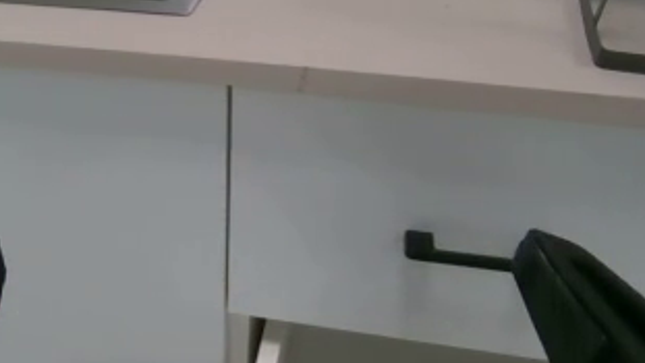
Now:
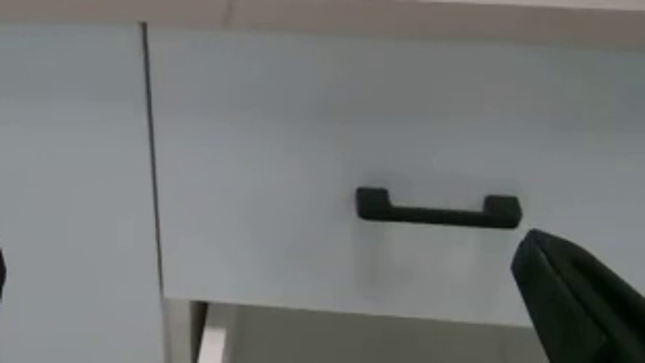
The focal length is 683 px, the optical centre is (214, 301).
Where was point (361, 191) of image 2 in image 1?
[409, 234]
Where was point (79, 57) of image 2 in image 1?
[173, 108]
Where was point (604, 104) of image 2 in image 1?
[632, 174]
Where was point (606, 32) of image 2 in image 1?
[633, 116]
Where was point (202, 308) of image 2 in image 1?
[260, 323]
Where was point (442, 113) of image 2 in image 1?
[485, 172]
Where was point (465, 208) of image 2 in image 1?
[499, 255]
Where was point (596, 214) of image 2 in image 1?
[622, 267]
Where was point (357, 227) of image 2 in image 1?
[403, 264]
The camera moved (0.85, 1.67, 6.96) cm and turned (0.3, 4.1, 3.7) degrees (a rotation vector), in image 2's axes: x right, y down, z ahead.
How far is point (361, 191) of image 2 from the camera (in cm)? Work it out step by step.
Same point in image 1: (409, 234)
Lens distortion: small
With the camera's turn undone = (409, 234) rotated by (-0.3, -4.1, -3.7) degrees = (353, 228)
Disparity in y = 228 − 191 = 37 px
Pixels from centre = 228 − 301 = -73 px
Depth = (focal length × move down − pixels from centre × move ahead) / disparity = (683 × 1.67 − (-73) × 6.96) / 37 = (1140.61 − (-508.08)) / 37 = 1648.69 / 37 = 44.6 cm
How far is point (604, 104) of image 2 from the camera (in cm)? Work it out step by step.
Same point in image 1: (632, 174)
Lens distortion: small
With the camera's turn undone = (632, 174) rotated by (-0.3, -4.1, -3.7) degrees = (559, 158)
Disparity in y = 158 − 104 = 54 px
Pixels from centre = 158 − 301 = -143 px
Depth = (focal length × move down − pixels from centre × move ahead) / disparity = (683 × 1.67 − (-143) × 6.96) / 54 = (1140.61 − (-995.28)) / 54 = 2135.89 / 54 = 39.6 cm
